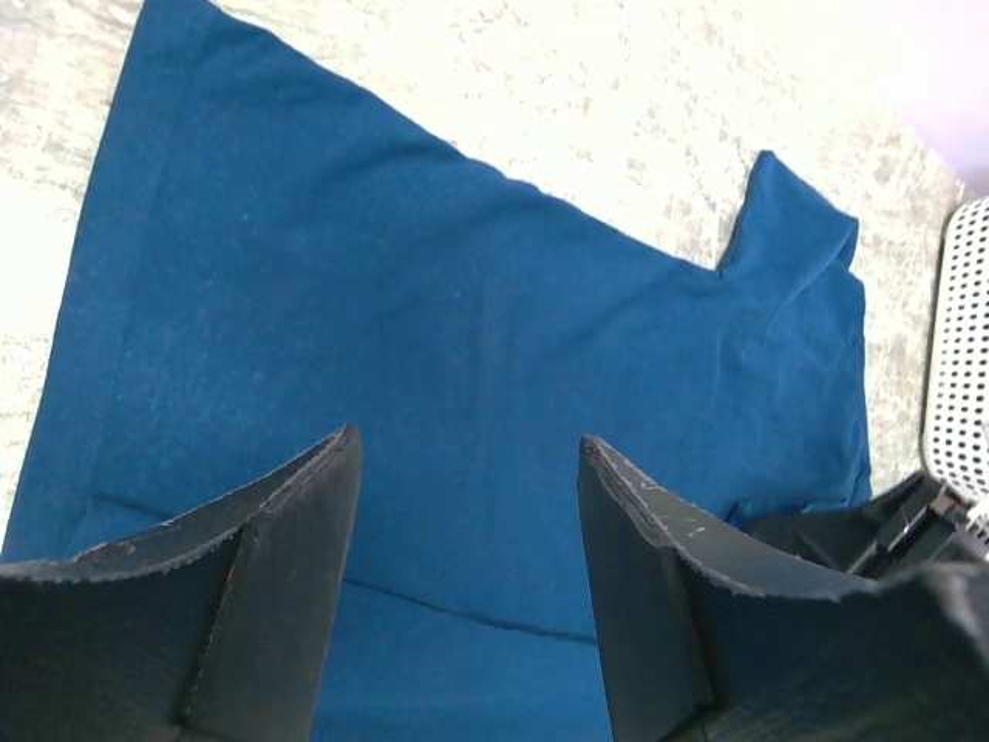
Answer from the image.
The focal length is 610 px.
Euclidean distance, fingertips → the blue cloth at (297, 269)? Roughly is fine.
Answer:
Roughly 18 cm
